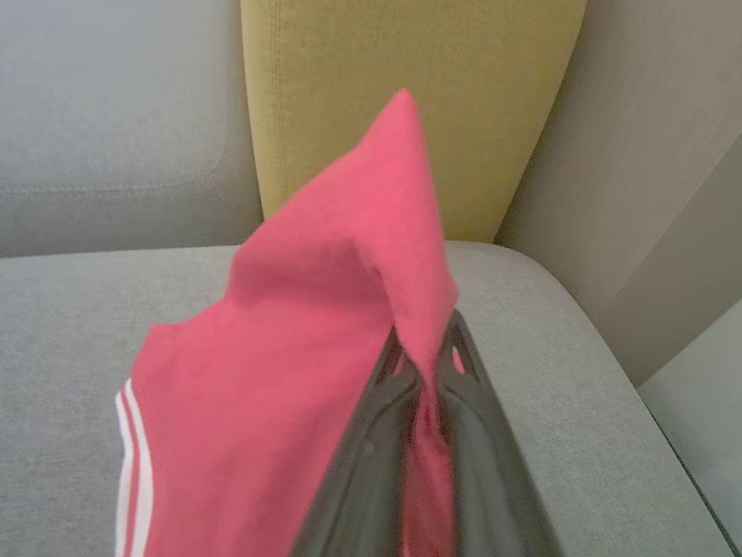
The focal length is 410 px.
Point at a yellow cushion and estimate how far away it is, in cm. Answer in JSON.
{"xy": [451, 26], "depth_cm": 34.0}
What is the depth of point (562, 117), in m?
0.45
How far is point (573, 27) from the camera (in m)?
0.37
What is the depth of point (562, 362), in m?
0.35
